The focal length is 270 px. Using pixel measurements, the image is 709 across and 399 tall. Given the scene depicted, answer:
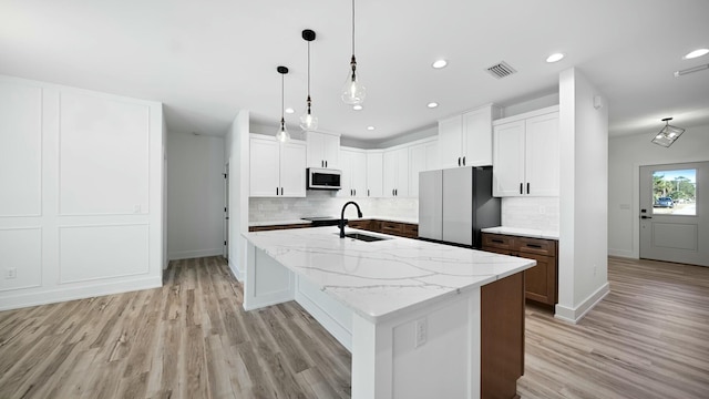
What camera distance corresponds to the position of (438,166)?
4.56 metres

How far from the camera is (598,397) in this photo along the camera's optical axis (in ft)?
5.66

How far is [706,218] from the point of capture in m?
4.86

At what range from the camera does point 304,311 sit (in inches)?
117

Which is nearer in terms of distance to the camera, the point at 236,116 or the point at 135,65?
the point at 135,65

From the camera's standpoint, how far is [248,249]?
9.73 feet

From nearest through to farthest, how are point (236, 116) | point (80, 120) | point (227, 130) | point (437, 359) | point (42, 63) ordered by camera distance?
point (437, 359)
point (42, 63)
point (80, 120)
point (236, 116)
point (227, 130)

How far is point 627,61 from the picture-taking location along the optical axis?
8.47ft

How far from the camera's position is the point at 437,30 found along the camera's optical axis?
2119 millimetres

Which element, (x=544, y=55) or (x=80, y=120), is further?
(x=80, y=120)

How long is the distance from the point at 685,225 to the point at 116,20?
8764mm

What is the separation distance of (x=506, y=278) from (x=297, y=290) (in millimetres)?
2361

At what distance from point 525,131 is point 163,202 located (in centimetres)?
531

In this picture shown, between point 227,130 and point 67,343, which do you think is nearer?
point 67,343

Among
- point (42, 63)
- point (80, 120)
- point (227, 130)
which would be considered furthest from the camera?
point (227, 130)

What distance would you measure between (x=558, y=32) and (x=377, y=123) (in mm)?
2958

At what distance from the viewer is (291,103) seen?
378cm

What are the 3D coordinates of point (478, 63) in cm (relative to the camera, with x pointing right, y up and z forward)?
(122, 134, 265)

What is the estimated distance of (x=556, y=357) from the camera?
2152 millimetres

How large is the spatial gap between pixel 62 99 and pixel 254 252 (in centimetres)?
302

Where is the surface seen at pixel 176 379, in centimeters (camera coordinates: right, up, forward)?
(-124, -126, 187)

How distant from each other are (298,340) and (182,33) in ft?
9.05

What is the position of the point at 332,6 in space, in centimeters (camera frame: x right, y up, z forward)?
(-15, 133, 185)
